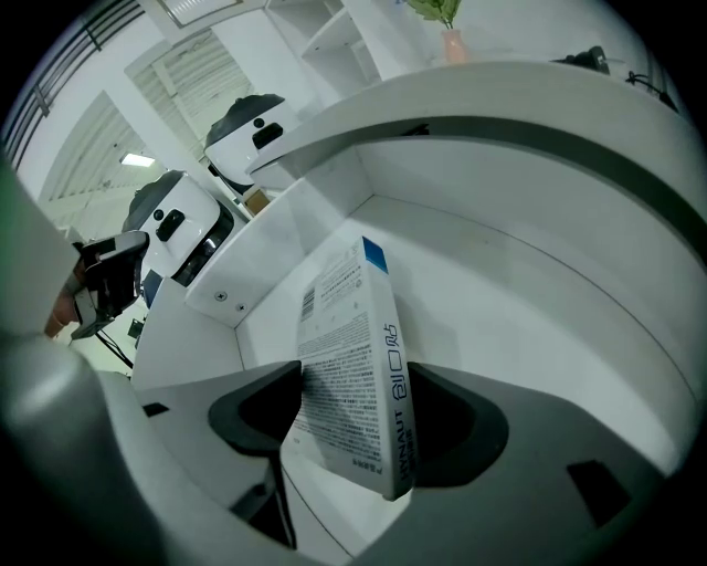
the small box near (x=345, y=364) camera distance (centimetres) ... 7
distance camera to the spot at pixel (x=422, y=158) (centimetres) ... 14
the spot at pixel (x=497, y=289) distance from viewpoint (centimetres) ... 11
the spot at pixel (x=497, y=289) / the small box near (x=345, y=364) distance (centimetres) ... 13
